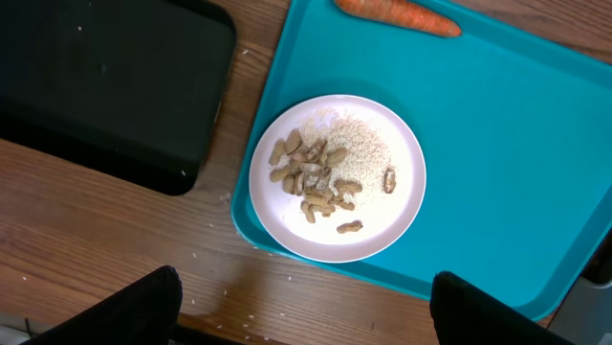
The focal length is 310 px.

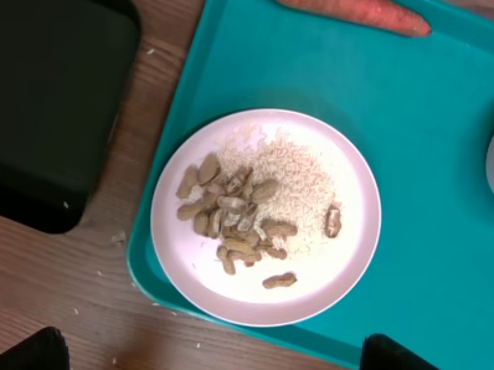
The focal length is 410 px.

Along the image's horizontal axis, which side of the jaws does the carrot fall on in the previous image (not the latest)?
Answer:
right
